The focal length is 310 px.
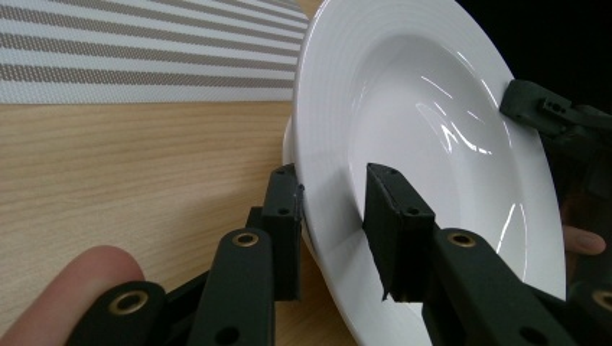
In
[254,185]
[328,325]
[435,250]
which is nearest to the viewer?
[435,250]

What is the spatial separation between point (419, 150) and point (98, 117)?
0.18 meters

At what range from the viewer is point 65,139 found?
0.15m

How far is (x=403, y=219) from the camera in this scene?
74 millimetres

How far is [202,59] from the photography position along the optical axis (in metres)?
0.24

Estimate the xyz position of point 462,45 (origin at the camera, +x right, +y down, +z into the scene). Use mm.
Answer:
(97, -78, 189)

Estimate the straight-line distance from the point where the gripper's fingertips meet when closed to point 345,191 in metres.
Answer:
0.009

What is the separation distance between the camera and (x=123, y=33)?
8.13 inches

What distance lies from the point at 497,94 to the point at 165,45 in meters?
0.23

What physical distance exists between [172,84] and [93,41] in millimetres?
50

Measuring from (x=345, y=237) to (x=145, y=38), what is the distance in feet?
0.68

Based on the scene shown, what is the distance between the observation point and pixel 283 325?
160mm

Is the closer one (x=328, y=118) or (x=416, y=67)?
(x=328, y=118)

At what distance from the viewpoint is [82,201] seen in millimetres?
139

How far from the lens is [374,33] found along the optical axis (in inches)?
5.55

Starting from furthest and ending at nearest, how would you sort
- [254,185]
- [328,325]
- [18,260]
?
[254,185] > [328,325] > [18,260]

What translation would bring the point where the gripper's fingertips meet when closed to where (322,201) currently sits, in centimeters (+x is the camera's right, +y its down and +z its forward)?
(-0.5, 0.2, -1.7)

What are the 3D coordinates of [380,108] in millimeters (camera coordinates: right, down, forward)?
(42, -35, 173)

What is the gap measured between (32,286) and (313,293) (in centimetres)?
12.8

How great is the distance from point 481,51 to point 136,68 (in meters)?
0.22

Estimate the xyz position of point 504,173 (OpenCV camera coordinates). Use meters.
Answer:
(0.131, 0.001, 0.204)

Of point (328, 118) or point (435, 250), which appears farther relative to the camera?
point (328, 118)

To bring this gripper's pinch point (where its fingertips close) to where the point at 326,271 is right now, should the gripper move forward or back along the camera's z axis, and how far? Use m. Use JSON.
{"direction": "back", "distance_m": 0.021}

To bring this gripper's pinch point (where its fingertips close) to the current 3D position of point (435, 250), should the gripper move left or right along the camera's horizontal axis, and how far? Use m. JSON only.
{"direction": "right", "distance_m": 0.019}

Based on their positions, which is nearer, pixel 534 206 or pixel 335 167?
pixel 335 167

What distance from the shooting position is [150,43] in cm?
21.6

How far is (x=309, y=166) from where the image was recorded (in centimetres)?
9.5
